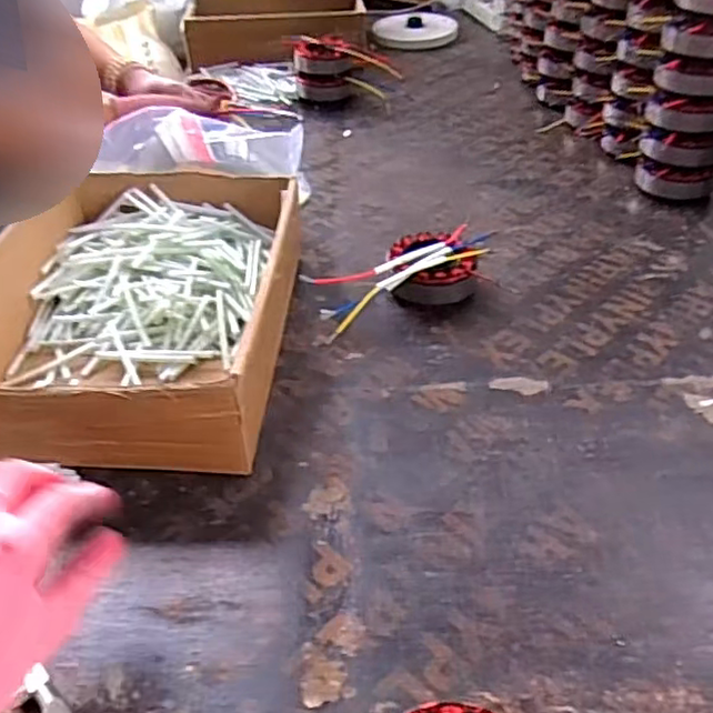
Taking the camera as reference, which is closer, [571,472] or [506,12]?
[571,472]

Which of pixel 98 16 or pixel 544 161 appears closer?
pixel 544 161

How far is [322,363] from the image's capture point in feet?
1.955

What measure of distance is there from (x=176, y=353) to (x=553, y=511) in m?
0.325

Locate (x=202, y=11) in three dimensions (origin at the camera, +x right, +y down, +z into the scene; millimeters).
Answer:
(-281, -629, 1251)

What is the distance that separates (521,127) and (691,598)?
724 millimetres

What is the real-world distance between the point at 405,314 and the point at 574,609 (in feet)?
0.995

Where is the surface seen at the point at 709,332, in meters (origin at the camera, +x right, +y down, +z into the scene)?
(0.313, -0.021, 0.621)

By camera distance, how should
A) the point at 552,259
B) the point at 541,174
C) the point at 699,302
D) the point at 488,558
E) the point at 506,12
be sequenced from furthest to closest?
the point at 506,12
the point at 541,174
the point at 552,259
the point at 699,302
the point at 488,558

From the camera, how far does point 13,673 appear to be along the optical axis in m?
0.301

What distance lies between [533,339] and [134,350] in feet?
1.135

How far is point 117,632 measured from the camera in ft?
1.348

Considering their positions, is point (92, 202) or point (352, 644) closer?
point (352, 644)

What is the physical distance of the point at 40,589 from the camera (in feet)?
1.039

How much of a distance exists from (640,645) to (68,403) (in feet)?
1.243

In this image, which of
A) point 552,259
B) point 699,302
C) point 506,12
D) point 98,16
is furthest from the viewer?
point 98,16

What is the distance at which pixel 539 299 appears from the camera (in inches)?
26.35

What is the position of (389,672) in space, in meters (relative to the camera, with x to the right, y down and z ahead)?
(0.018, 0.177, 0.393)

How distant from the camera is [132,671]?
0.396 meters

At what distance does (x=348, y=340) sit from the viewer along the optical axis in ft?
2.021

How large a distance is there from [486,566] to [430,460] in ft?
0.310

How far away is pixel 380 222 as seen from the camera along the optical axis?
0.784 m

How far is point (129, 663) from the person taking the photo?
0.398 meters
